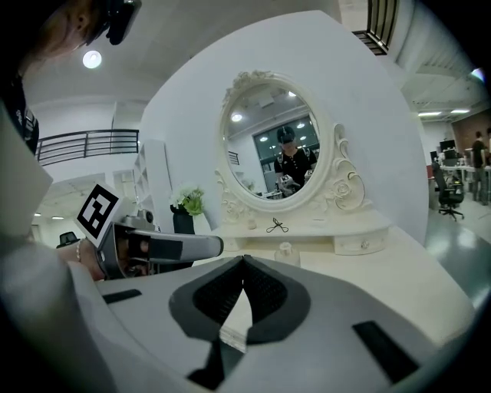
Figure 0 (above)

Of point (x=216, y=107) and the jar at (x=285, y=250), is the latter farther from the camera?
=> Nope.
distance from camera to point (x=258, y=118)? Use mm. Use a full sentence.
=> Relative to the camera, point (x=258, y=118) sits at a depth of 490 mm.
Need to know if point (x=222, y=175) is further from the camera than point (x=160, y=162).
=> Nope.
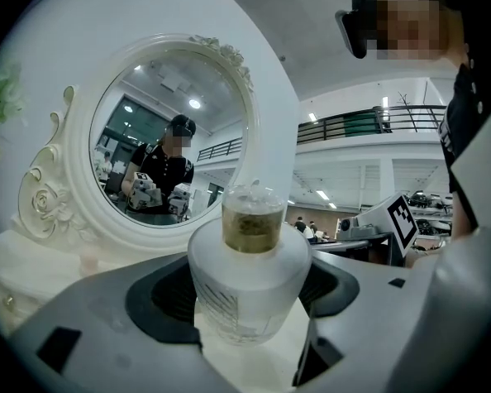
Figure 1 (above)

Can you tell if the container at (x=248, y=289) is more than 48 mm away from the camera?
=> Yep.
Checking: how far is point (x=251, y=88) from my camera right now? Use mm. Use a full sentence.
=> The picture puts point (x=251, y=88) at a depth of 388 mm.
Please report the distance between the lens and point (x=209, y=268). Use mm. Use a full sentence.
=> From the lens, point (x=209, y=268) is about 71 mm away.
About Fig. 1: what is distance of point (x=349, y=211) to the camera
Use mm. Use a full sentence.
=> From where the picture was taken, point (x=349, y=211) is about 4265 mm away.
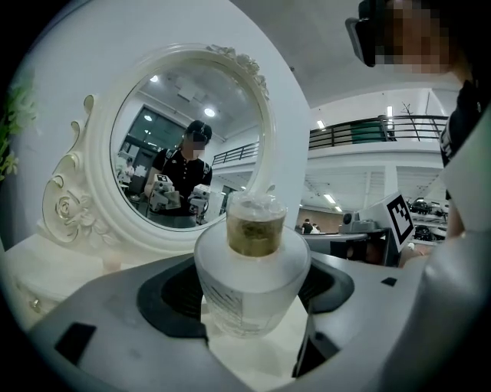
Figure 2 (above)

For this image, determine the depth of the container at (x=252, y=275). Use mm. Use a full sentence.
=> Looking through the camera, the container at (x=252, y=275) is about 66 mm away.
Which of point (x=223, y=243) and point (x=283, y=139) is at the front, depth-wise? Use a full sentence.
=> Of point (x=283, y=139) and point (x=223, y=243), the one nearer the lens is point (x=223, y=243).
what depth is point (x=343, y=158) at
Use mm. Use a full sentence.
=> Point (x=343, y=158) is at a depth of 2031 mm.
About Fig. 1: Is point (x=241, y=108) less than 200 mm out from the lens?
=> Nope.
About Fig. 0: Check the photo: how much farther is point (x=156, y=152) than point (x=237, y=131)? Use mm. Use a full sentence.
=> The difference in camera distance, point (x=156, y=152) minus point (x=237, y=131), is 550 mm.
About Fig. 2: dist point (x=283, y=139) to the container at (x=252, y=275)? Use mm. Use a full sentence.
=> The container at (x=252, y=275) lies at a distance from point (x=283, y=139) of about 573 mm.
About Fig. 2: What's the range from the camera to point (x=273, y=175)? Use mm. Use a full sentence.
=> Point (x=273, y=175) lies at roughly 467 mm from the camera.
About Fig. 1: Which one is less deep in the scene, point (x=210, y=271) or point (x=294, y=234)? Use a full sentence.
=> For point (x=210, y=271) versus point (x=294, y=234), closer to the camera is point (x=210, y=271).
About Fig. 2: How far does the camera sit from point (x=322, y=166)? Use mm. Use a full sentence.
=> The scene depth at point (x=322, y=166) is 2402 mm.
